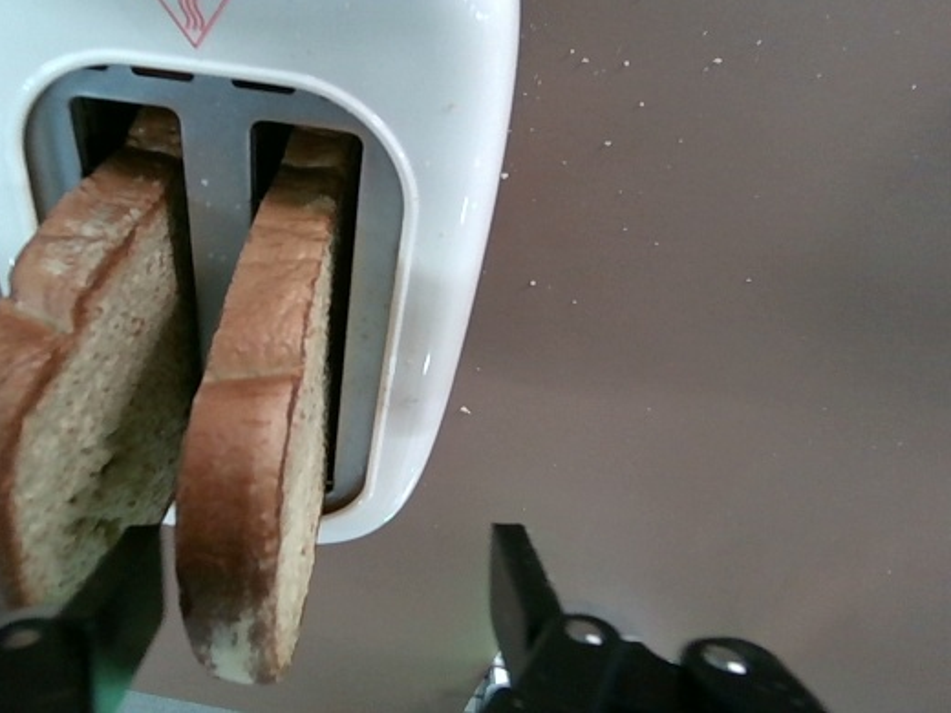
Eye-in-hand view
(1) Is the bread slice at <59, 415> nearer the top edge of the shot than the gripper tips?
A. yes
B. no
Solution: A
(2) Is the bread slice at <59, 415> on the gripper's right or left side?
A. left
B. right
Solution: A
